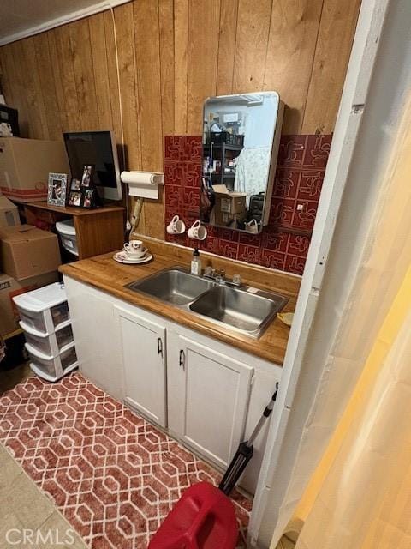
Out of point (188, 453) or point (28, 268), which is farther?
point (28, 268)

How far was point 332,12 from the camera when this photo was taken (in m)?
1.05

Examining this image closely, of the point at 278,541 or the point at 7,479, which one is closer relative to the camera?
the point at 278,541

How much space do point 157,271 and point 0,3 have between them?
187 cm

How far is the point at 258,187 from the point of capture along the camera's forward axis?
1.32 metres

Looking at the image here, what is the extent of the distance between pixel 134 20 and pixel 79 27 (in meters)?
0.48

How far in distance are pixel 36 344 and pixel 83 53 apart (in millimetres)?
1944

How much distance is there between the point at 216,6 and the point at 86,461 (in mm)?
2317

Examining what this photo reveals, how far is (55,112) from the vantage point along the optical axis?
2.05 meters

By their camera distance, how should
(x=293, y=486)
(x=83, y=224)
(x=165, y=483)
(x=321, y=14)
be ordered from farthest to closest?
1. (x=83, y=224)
2. (x=165, y=483)
3. (x=321, y=14)
4. (x=293, y=486)

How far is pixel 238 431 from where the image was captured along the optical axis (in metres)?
1.15

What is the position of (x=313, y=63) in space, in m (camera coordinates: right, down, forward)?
(0.46, -0.90, 1.12)

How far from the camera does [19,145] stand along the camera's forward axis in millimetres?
1761

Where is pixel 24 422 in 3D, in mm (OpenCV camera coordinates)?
(-1040, 848, 1517)

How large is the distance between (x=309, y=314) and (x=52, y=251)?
6.23 feet

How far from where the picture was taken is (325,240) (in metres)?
0.44

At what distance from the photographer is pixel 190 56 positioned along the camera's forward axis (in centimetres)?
138

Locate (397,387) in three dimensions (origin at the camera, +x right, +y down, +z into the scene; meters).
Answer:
(0.28, 0.16, 0.38)

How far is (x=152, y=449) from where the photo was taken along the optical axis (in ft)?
4.66

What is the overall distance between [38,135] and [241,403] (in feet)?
8.52

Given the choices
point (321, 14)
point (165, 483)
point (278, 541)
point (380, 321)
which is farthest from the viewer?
point (165, 483)

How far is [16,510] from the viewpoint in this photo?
114 cm

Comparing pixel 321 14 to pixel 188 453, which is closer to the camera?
pixel 321 14
